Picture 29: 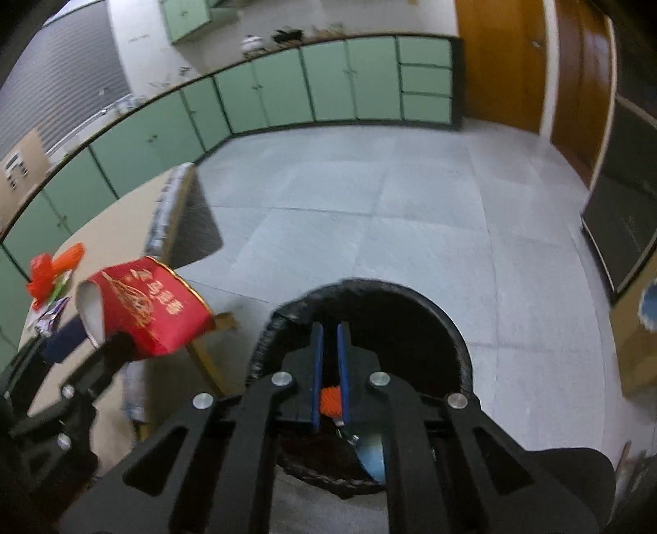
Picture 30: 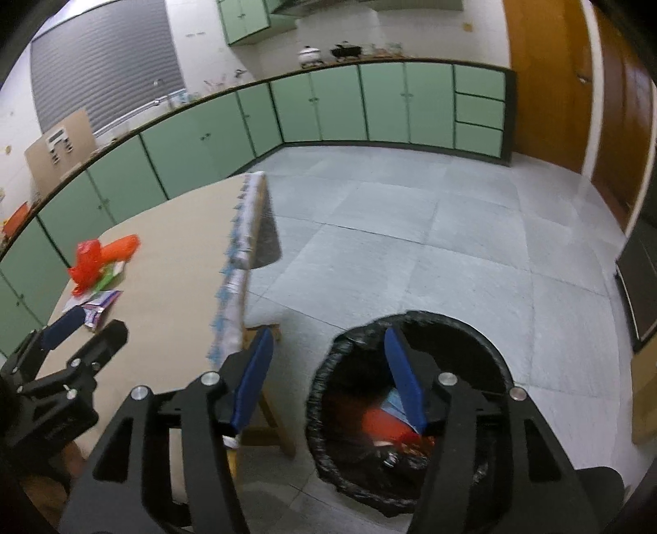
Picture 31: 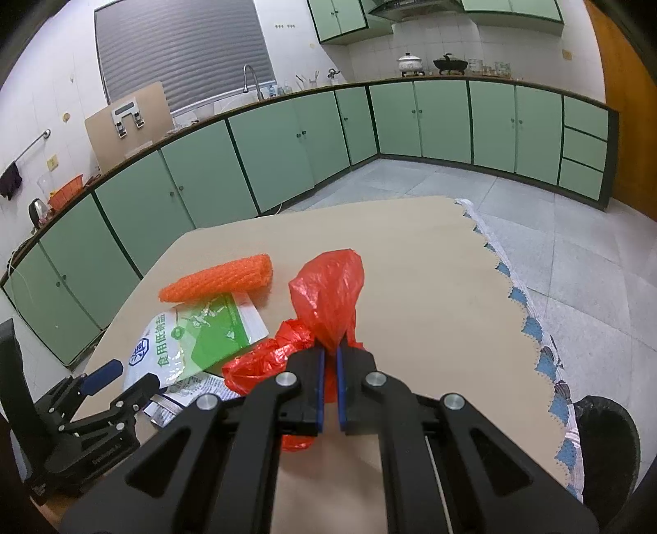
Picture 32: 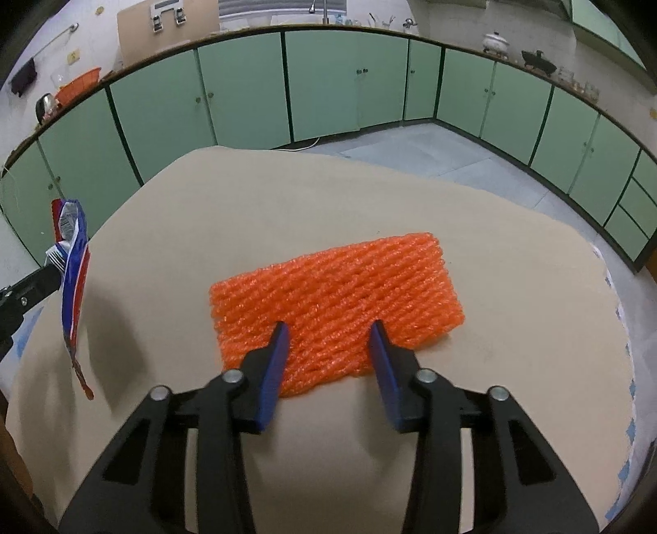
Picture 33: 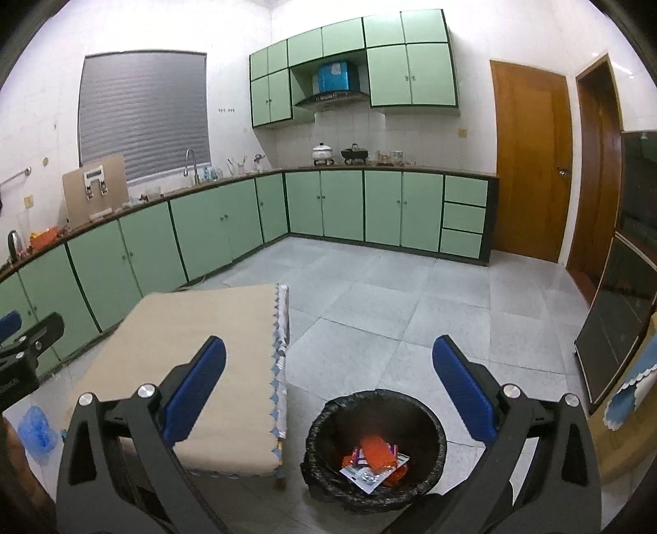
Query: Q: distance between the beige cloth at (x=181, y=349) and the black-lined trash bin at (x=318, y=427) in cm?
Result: 39.0 cm.
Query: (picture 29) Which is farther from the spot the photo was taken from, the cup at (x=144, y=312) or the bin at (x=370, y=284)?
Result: The bin.
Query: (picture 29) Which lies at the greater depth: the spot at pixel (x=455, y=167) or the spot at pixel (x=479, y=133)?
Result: The spot at pixel (x=479, y=133).
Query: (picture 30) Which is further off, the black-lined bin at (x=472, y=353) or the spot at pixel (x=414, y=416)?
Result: The black-lined bin at (x=472, y=353).
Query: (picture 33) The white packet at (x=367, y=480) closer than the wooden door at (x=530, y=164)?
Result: Yep.
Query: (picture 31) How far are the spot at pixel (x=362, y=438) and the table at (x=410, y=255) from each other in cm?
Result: 19.1 cm.
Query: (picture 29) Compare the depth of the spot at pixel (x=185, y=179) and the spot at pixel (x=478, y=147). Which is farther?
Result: The spot at pixel (x=478, y=147).
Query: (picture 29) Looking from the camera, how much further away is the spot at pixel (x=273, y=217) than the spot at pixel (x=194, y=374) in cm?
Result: 49.3 cm.
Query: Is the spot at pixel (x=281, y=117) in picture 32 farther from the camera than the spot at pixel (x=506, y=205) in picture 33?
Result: Nope.
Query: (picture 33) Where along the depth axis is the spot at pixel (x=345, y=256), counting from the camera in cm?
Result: 225.2 cm.
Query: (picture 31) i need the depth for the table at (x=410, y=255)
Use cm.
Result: 26.5 cm.
